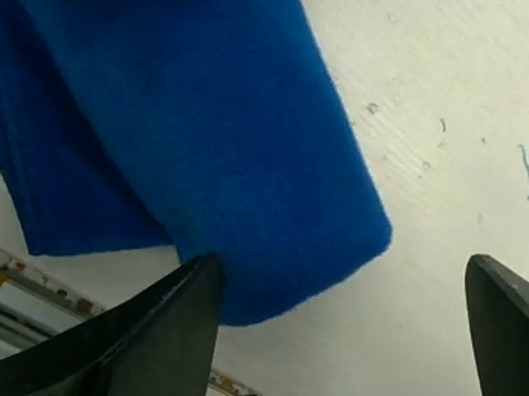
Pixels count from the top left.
For alignment with the blue towel seen at (x=168, y=97), would you move the gripper left or right? -> left
Guess how far the blue towel seen at (x=168, y=97) is from the lens. Answer in inches. A rough figure will do. -> 6in
